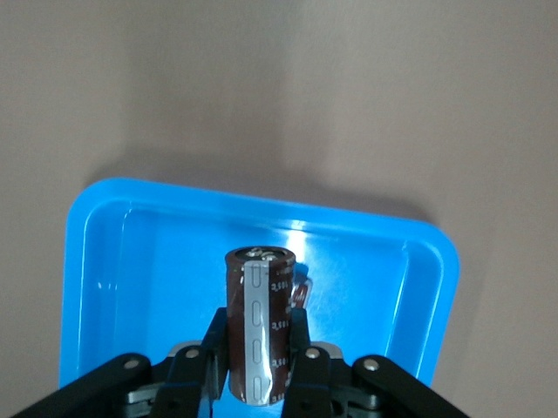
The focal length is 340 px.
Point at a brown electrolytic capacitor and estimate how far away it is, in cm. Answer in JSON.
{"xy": [258, 270], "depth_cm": 13.0}
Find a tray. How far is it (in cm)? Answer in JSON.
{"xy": [148, 244], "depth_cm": 24.7}
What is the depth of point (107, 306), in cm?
24.8
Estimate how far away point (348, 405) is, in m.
0.107
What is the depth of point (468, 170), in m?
0.250
